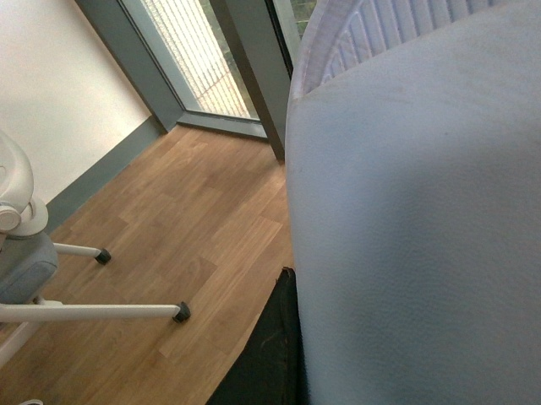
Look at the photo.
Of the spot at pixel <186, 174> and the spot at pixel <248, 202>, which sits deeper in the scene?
The spot at pixel <186, 174>, it's more distant.
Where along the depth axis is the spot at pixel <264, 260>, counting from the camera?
The spot at pixel <264, 260> sits about 95.6 cm away.
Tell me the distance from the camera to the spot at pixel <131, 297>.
102.0 cm from the camera.
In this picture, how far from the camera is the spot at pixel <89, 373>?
About 89.7 cm.
